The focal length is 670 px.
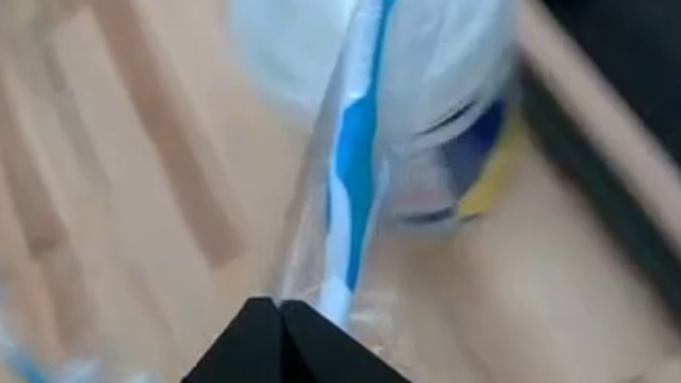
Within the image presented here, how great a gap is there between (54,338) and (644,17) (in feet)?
2.261

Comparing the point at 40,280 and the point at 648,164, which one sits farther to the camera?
the point at 40,280

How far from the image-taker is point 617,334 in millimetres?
398

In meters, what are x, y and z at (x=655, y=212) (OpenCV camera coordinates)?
(0.166, 0.012, 0.400)

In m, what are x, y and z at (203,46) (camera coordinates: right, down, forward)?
(-0.107, -0.112, 0.513)

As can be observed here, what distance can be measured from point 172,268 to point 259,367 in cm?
40.8

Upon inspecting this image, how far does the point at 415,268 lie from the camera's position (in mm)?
431

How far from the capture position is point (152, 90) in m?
0.513

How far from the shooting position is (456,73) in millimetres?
245

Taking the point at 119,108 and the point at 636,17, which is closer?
the point at 119,108

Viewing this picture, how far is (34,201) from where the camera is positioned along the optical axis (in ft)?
1.680

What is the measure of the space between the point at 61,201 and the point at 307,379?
477 mm

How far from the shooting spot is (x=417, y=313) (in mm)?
423

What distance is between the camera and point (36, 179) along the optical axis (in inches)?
20.38

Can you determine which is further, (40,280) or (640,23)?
(640,23)

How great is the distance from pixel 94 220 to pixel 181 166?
82 mm

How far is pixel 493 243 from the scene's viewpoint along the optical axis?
16.76 inches

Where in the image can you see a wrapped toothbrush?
[354,127]
